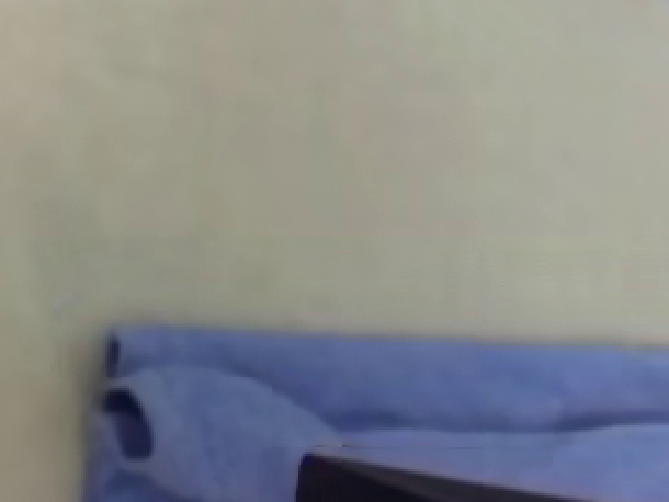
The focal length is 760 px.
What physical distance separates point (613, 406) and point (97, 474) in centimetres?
23.6

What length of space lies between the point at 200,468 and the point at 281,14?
164 millimetres

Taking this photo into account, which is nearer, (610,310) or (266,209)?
(266,209)

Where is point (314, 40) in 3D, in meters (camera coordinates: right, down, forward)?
(-0.005, -0.078, 0.276)

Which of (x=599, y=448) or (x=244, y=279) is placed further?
(x=599, y=448)

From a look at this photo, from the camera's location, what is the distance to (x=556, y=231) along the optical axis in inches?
13.34

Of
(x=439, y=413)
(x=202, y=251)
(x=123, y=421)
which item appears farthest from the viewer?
(x=439, y=413)

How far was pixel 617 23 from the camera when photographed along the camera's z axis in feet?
1.374

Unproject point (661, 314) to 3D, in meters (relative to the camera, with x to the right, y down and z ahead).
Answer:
(0.182, 0.031, 0.386)

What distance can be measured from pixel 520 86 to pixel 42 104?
223mm

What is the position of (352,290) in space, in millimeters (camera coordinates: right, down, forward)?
(6, 13, 264)

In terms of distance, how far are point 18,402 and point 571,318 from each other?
0.800 feet

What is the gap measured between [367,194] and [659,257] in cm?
20.9

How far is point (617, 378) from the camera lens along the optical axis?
0.332 meters

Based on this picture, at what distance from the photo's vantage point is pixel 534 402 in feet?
0.965

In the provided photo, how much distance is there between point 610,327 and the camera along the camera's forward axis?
1.163 ft

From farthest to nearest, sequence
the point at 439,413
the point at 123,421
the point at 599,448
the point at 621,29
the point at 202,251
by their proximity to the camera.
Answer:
the point at 621,29
the point at 599,448
the point at 439,413
the point at 202,251
the point at 123,421

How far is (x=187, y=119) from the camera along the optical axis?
23.9cm

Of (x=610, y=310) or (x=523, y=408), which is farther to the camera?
(x=610, y=310)

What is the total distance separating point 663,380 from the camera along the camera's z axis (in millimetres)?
361

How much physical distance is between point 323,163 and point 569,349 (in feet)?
0.445

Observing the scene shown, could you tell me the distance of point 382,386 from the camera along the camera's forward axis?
25.2 centimetres

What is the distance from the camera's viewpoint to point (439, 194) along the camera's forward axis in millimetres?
298
